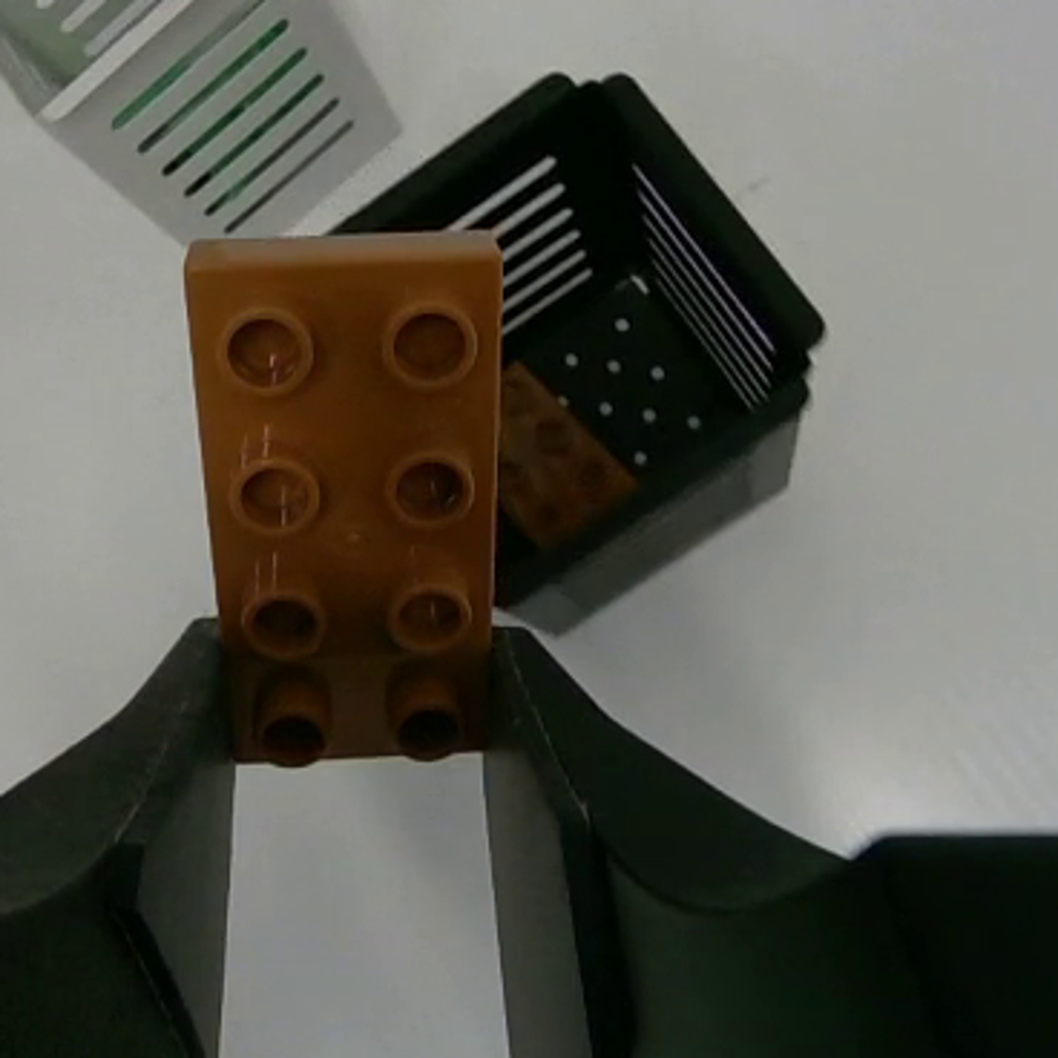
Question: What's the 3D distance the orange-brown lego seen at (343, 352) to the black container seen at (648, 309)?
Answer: About 21.9 centimetres, straight-line.

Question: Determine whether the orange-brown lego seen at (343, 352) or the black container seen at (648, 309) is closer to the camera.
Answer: The orange-brown lego is closest.

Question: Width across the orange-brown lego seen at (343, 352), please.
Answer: Approximately 3.1 centimetres.

